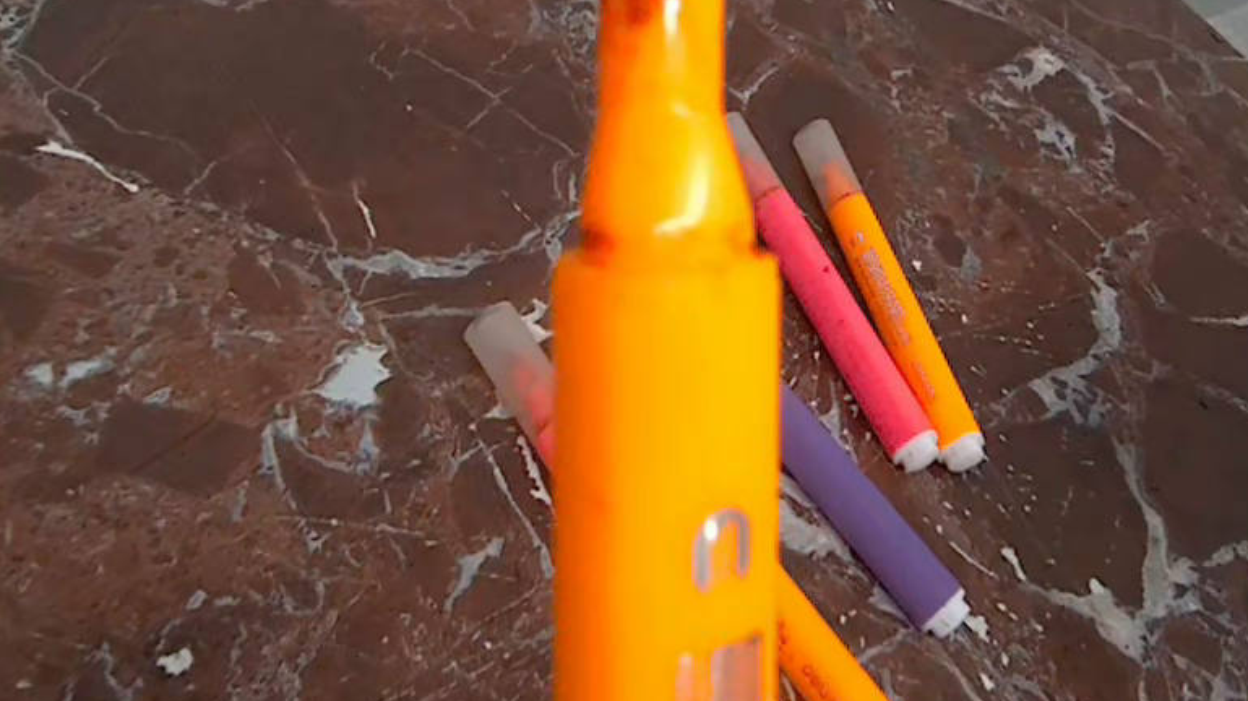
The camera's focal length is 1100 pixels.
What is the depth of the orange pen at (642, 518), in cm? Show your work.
Real span ≈ 1.3 cm
Edge pixels: (555, 518), (776, 518)
Span in the image = 776 - 555 = 221 px
Depth = focal length · real span / span in the image = 1100 · 1.3 / 221 = 6.5 cm
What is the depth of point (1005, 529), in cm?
33.3
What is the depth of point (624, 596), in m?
0.06
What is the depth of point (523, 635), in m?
0.26
